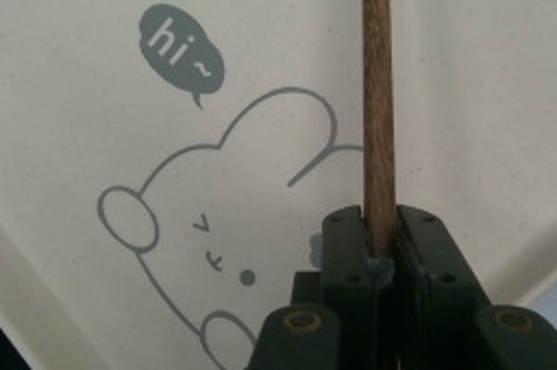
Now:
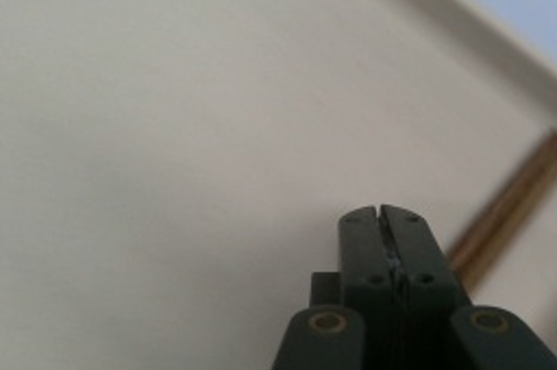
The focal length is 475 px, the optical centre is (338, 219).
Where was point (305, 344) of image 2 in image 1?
on the gripper
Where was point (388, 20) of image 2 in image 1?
out of view
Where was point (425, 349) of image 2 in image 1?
on the gripper
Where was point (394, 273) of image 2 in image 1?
on the gripper
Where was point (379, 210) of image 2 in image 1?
moved
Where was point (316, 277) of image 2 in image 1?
on the gripper
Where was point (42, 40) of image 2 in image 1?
out of view
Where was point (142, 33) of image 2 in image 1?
out of view
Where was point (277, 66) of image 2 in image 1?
out of view
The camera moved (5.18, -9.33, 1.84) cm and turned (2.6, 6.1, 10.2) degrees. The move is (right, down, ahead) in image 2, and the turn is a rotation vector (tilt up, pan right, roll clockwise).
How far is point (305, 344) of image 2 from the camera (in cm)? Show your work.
Match in image 1: it moves with the camera, so can't triangulate
Estimated depth ≈ 6.7 cm
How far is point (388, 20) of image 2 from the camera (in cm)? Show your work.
Match in image 1: out of view, so can't triangulate
Estimated depth ≈ 12.2 cm
